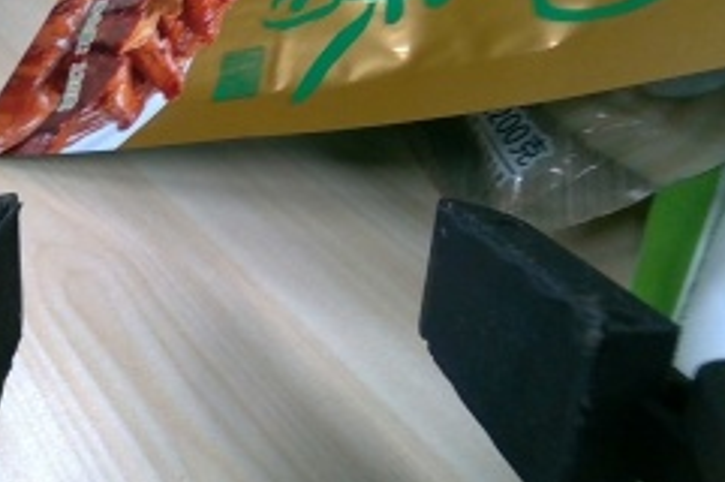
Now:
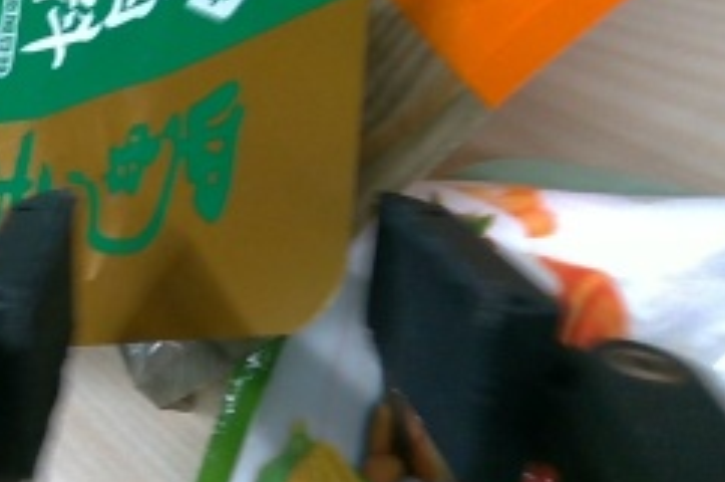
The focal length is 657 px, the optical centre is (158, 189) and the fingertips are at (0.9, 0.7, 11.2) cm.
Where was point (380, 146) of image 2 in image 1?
out of view
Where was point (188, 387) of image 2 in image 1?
[586, 213]
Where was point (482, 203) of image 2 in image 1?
out of view
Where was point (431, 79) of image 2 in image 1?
out of view
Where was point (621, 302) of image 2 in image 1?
out of view
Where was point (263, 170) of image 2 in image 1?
out of view
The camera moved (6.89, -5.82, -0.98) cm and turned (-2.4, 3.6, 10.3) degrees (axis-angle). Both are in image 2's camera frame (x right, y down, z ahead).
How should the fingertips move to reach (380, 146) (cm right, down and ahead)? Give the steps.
Same point in image 1: out of view, so can't triangulate
Depth by eye ≈ 12.4 cm
Right of the camera = (x - centre x) · depth / focal length = (380 - 158) · 12.4 / 657 = 4.2 cm
Down from the camera = (y - centre y) · depth / focal length = (146 - 189) · 12.4 / 657 = -0.8 cm
From the fingertips = (right, down, depth) - fingertips = (4.2, -0.8, 12.4) - (0.9, 0.7, 11.2) = (3.3, -1.5, 1.2) cm
Would closing now pinch that exact spot? no
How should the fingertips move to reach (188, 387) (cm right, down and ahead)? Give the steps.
Same point in image 1: (586, 213)
Lens distortion: small
With the camera's turn undone = (586, 213) rotated by (2.4, -3.6, -10.3) degrees = (525, 115)
Shift in x = 525 - 188 = 337 px
Pixels from centre = 525 - 158 = 367 px
Depth = (focal length · move right - pixels from centre · move ahead) / shift = (657 · 6.89 - 367 · (-0.98)) / 337 = (4526.73 - (-359.66)) / 337 = 4886.39 / 337 = 14.5 cm
Right of the camera = (x - centre x) · depth / focal length = (188 - 158) · 14.5 / 657 = 0.7 cm
Down from the camera = (y - centre y) · depth / focal length = (387 - 189) · 14.5 / 657 = 4.4 cm
From the fingertips = (right, down, depth) - fingertips = (0.7, 4.4, 14.5) - (0.9, 0.7, 11.2) = (-0.2, 3.7, 3.3) cm
Would closing now pinch that exact spot? no
